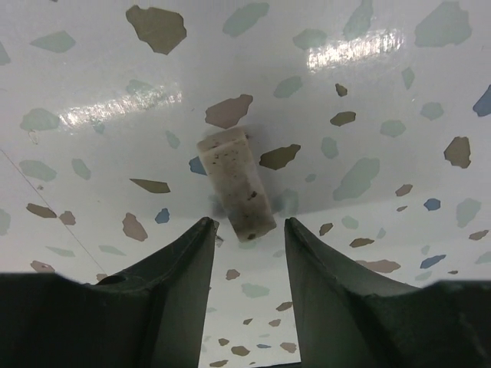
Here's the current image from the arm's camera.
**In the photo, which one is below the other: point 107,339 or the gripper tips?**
point 107,339

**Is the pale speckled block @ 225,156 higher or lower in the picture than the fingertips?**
higher

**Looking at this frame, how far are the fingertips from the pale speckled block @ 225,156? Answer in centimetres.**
4 cm

